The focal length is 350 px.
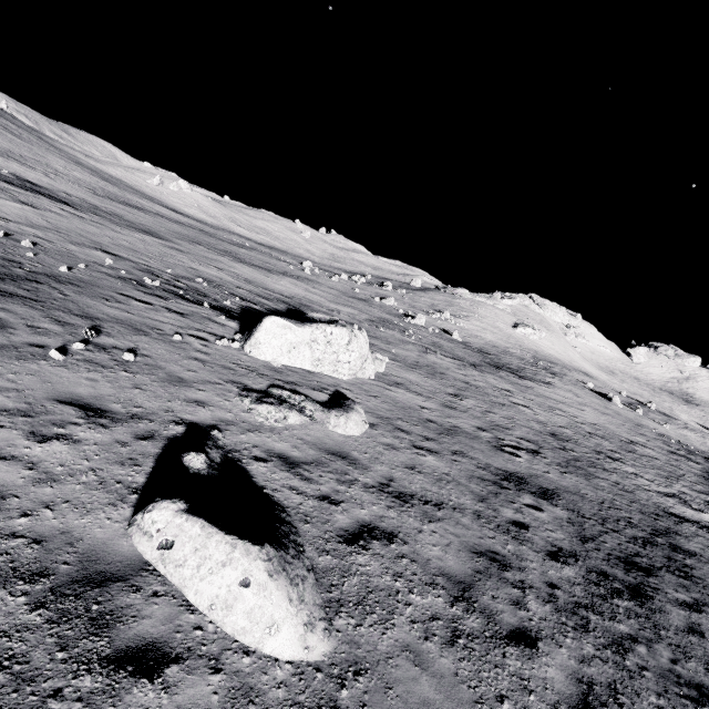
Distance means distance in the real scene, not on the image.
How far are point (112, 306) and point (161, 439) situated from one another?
26.1 ft

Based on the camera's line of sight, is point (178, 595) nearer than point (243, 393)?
Yes

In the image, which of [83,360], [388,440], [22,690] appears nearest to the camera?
[22,690]

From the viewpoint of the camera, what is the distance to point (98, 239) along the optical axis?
833 inches

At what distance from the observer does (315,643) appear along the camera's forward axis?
4.56 m

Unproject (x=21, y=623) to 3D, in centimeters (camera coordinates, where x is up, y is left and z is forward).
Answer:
(-280, 347, 369)

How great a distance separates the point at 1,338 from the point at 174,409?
4.26 metres

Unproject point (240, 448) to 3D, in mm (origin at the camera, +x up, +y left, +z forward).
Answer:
(-2098, 2545, 7945)

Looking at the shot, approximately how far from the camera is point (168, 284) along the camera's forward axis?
1855 cm

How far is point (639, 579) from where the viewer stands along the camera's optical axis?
9586 millimetres

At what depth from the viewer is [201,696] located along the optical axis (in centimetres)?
368

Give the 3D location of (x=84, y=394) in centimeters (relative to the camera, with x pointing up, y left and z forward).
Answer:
(-86, 570, 750)

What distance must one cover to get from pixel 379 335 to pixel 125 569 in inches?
1080

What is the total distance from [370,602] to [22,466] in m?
5.73

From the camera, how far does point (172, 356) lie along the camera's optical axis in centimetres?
1083

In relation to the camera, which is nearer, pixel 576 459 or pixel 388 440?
pixel 388 440

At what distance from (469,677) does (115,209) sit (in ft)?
145

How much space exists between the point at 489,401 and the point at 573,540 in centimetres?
1338

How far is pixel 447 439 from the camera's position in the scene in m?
14.0

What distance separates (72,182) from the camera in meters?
40.4

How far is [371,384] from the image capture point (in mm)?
16750

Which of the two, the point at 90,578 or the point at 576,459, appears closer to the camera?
the point at 90,578

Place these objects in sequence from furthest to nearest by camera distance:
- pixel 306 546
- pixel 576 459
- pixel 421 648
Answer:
pixel 576 459
pixel 306 546
pixel 421 648
